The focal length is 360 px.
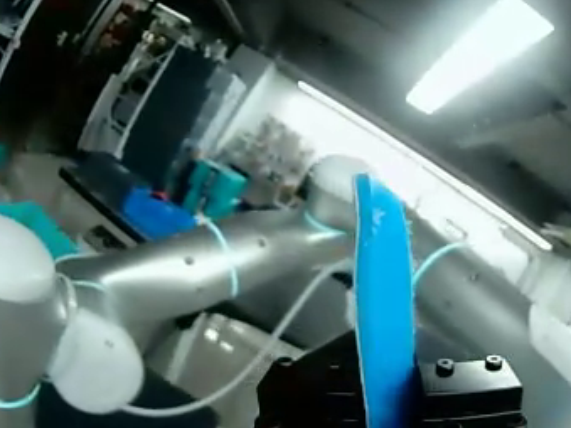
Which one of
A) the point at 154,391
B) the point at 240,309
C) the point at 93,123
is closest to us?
the point at 154,391

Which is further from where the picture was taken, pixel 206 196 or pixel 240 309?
pixel 206 196

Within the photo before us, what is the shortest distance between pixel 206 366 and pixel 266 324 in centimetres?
30.4

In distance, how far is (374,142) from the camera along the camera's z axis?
16.635ft

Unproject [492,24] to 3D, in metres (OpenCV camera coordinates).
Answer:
(1.205, -1.197, 1.700)

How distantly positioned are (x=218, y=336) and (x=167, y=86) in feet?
4.733

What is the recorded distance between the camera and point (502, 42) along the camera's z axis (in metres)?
1.777

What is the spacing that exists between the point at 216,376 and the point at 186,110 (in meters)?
1.408

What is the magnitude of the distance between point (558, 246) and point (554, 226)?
1.334ft

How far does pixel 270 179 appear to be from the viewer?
5222mm

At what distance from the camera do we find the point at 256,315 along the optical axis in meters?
1.399

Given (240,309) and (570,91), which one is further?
(570,91)

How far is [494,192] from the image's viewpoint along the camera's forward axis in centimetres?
449.3

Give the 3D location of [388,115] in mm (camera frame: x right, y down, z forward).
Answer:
(1432, -1420, 4814)

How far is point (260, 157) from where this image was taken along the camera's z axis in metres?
5.282

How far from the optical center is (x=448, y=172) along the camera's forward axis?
4.700 m

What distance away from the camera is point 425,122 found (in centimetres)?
472.7

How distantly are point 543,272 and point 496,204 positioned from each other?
1397mm

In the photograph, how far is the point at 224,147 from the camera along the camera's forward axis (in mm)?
5382

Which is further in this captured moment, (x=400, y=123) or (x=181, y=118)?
(x=400, y=123)

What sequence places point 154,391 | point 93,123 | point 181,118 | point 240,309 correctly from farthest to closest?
point 93,123
point 181,118
point 240,309
point 154,391

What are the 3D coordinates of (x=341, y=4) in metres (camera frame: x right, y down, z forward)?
(0.492, -2.368, 3.516)

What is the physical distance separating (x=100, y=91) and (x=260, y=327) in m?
4.289
